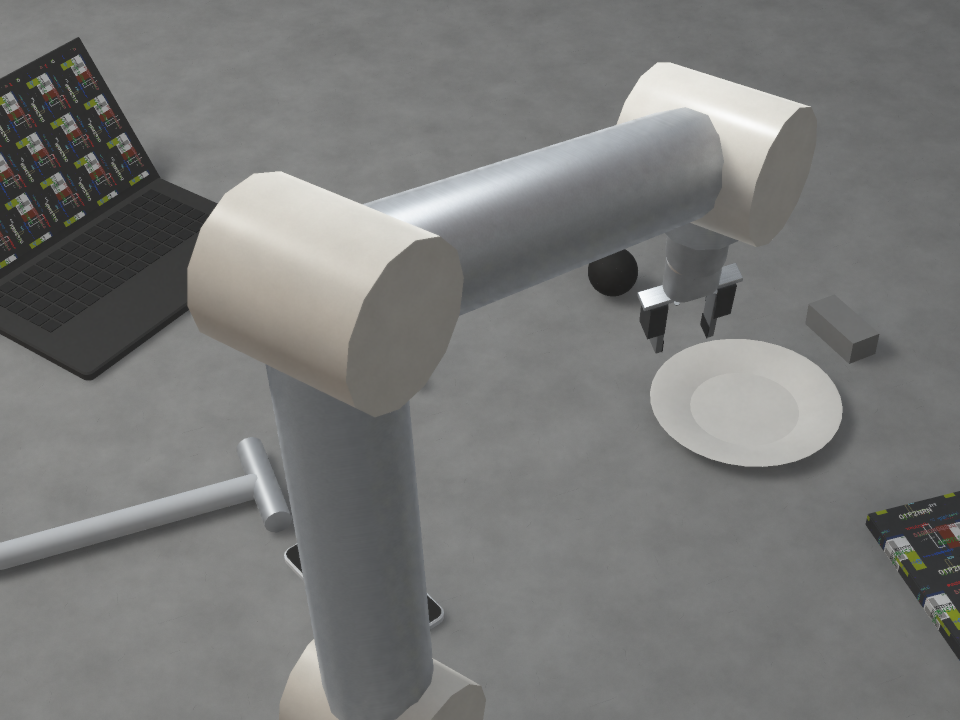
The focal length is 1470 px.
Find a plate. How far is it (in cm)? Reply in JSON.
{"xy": [746, 402], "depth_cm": 152.6}
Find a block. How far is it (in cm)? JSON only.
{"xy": [842, 329], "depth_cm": 157.5}
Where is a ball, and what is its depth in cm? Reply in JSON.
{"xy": [613, 273], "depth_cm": 163.2}
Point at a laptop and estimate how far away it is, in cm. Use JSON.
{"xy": [85, 220], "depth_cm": 177.5}
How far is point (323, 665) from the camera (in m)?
1.020
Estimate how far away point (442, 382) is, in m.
1.564
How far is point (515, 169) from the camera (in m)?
0.906
